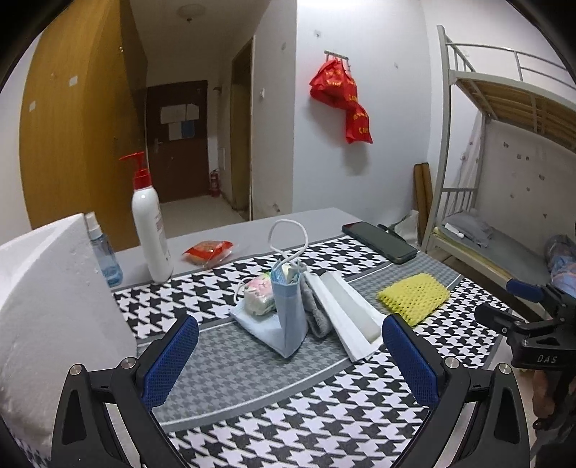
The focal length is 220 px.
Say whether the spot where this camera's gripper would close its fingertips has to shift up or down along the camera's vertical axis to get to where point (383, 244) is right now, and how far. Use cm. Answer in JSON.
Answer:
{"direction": "up", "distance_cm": 4.6}

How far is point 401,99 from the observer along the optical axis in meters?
1.411

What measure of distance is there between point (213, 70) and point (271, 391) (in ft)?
13.478

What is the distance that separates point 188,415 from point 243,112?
279.2 centimetres

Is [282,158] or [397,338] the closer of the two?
[397,338]

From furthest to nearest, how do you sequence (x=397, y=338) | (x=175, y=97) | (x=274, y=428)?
(x=175, y=97), (x=274, y=428), (x=397, y=338)

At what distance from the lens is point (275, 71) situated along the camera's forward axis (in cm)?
118.7

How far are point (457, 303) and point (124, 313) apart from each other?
495mm

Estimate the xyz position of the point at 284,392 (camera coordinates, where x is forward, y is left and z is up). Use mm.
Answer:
(173, 5, -129)

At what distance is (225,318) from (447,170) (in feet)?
7.838

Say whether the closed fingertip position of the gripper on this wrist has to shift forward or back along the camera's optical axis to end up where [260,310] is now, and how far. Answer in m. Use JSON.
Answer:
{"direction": "forward", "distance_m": 0.104}

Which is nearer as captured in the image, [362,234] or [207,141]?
[362,234]

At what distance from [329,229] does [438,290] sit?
10.87 inches

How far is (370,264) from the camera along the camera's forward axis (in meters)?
0.366

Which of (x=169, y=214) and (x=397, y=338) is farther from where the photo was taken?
(x=169, y=214)

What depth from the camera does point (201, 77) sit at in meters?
2.565

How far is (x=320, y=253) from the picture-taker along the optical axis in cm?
39.6

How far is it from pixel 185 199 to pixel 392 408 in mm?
3884

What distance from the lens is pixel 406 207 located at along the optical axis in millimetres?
2013

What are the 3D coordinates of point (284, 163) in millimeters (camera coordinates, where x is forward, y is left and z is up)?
(1386, 35, 576)

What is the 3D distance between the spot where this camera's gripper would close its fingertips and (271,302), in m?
0.114

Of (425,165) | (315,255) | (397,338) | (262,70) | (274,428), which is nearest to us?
(397,338)

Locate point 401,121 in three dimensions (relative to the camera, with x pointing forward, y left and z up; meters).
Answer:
(1.515, -0.969, 1.125)

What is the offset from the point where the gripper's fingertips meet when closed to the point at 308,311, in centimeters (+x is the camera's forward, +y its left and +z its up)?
(10.6, -2.0, -3.2)

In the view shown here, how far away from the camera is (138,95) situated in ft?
6.192

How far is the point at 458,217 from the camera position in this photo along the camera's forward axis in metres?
1.231

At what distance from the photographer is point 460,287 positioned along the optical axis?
29.9 cm
